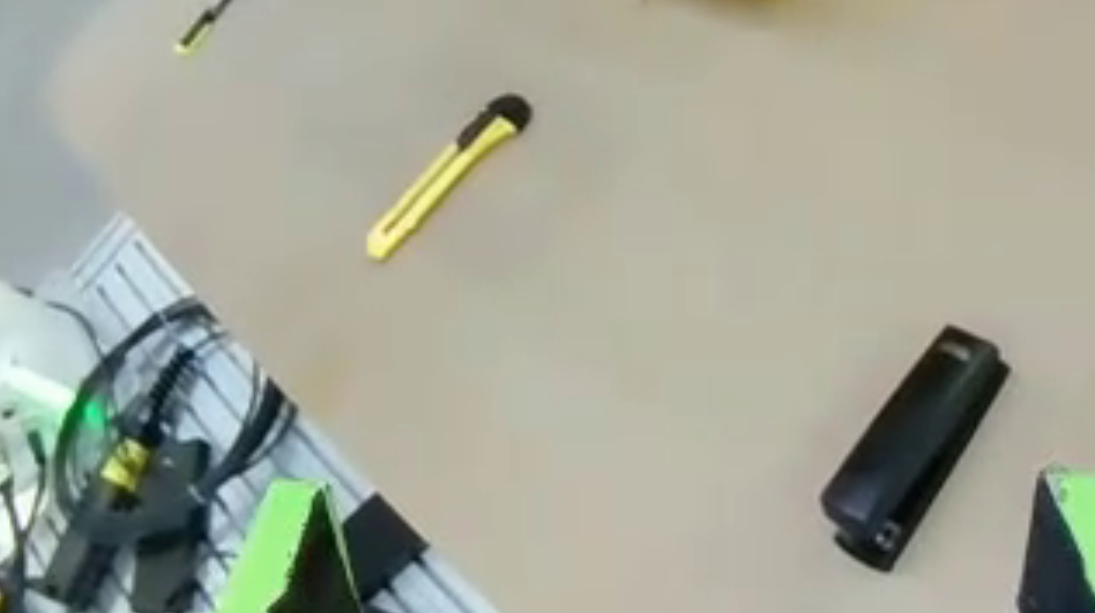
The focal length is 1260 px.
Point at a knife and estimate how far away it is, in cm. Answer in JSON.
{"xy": [448, 178], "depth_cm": 82.5}
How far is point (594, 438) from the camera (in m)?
0.677
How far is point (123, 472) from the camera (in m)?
0.971
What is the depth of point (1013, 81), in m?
0.699
